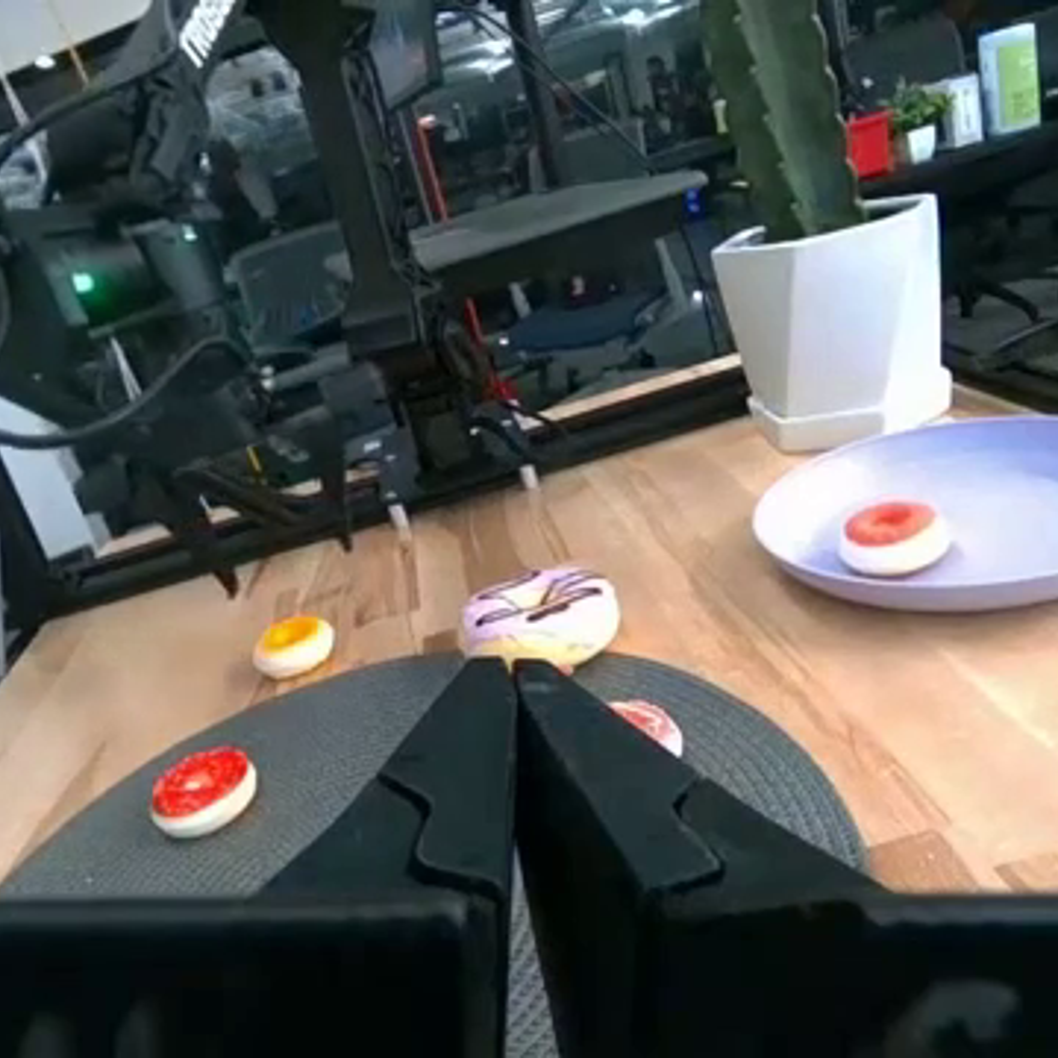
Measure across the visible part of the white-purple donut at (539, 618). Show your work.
Actual size ~ 7.8 cm
Opposite edges: (462, 617), (618, 617)
Size in the image = 618 - 462 = 156 px
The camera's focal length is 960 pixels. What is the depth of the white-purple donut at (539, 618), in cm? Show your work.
Depth = focal length * actual size / size in the image = 960 * 7.8 / 156 = 48.0 cm
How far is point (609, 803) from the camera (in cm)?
7.0
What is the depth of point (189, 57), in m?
0.522
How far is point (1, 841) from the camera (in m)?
0.481
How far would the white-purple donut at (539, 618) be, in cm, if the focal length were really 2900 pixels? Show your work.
Depth = focal length * actual size / size in the image = 2900 * 7.8 / 156 = 145.0 cm
